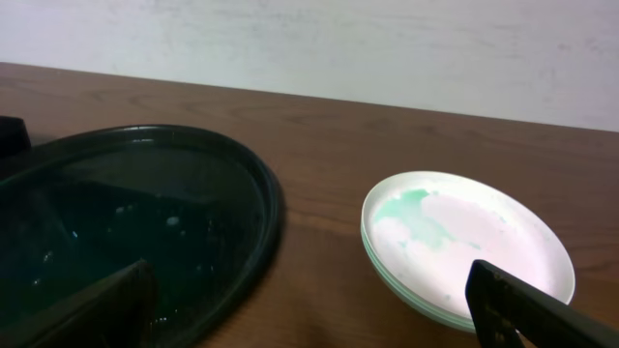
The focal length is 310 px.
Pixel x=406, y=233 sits 31.9 centimeters from the camera.
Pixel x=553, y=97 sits 50.6 centimeters from the camera.
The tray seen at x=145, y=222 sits 32.4 centimeters from the camera.
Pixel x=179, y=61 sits 61.2 centimeters from the camera.
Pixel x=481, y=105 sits 53.8 centimeters from the camera.
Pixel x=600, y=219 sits 35.9 centimeters from the camera.
